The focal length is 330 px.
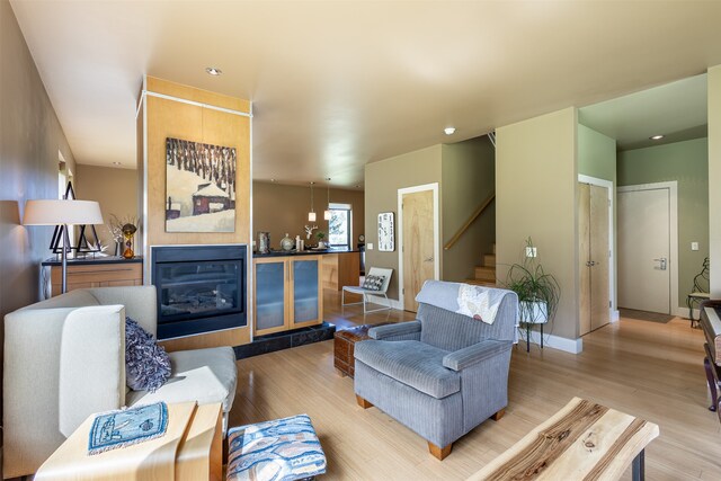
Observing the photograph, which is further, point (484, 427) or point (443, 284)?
point (443, 284)

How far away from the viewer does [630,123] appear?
4297 mm

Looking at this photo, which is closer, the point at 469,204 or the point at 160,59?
the point at 160,59

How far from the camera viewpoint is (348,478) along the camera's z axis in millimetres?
1783

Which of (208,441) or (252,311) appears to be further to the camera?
(252,311)

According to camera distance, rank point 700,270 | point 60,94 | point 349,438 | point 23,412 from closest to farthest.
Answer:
point 23,412
point 349,438
point 60,94
point 700,270

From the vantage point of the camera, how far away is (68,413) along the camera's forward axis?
1664 millimetres

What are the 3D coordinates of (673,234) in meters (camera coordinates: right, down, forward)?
(4.80, -0.09, 5.11)

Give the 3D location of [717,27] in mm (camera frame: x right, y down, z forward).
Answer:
(2404, -1436, 2246)

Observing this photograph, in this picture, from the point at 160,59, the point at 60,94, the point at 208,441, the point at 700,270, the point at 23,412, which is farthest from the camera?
the point at 700,270

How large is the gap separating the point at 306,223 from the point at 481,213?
17.8ft

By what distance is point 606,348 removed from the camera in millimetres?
3826

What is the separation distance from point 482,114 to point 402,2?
2185 millimetres

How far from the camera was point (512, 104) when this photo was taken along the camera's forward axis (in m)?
3.57

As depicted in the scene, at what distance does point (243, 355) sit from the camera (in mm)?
3535

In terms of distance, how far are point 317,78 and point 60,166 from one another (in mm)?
4627

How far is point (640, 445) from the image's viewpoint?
1.41 meters

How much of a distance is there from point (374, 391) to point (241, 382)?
1319mm

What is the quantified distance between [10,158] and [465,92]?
3.61 metres

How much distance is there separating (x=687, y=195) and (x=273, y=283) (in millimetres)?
6135

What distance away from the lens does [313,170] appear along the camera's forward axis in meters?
7.30

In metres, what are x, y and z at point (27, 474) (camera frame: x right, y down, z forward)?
(-1.67, 1.18, 1.67)

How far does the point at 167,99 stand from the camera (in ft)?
10.0
